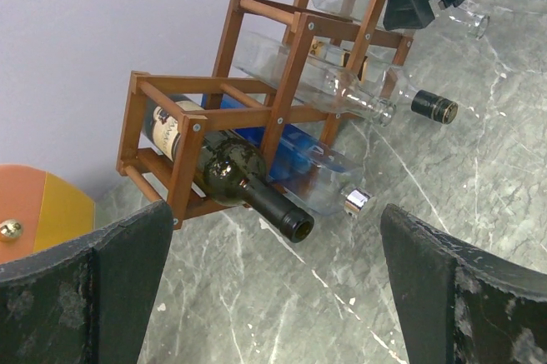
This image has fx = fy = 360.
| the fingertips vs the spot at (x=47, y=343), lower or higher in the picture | higher |
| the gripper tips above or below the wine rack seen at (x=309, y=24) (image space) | below |
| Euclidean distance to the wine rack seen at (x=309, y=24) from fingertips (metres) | 0.269 |
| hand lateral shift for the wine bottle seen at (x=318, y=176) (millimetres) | right 37 |
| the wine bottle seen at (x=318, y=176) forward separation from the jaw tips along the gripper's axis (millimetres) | 172 |
